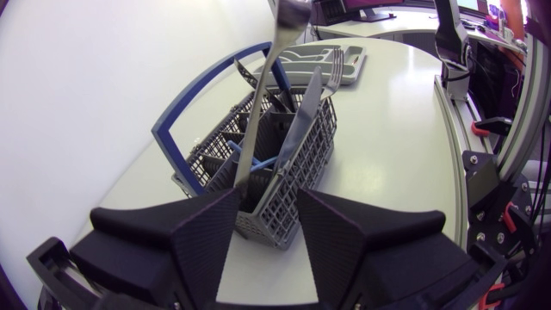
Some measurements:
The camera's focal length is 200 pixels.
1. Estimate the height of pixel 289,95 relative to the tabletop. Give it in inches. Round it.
Measured up from the tabletop, pixel 289,95 is at 4 inches.
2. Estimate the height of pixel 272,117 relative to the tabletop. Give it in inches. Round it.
Measured up from the tabletop, pixel 272,117 is at 4 inches.
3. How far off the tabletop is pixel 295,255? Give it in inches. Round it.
Measured up from the tabletop, pixel 295,255 is at 0 inches.
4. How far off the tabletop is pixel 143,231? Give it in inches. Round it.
Relative to the tabletop, the height of pixel 143,231 is 9 inches.
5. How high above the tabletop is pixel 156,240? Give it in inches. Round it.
Measured up from the tabletop, pixel 156,240 is at 9 inches.
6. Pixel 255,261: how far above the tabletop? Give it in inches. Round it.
Measured up from the tabletop, pixel 255,261 is at 0 inches.
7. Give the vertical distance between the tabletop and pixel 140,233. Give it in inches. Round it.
Pixel 140,233 is 9 inches above the tabletop.
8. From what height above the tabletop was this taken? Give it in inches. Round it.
The camera is 10 inches above the tabletop.
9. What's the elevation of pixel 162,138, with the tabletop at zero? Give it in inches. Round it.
Relative to the tabletop, the height of pixel 162,138 is 8 inches.
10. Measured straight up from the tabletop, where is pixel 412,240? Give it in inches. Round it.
Relative to the tabletop, the height of pixel 412,240 is 8 inches.
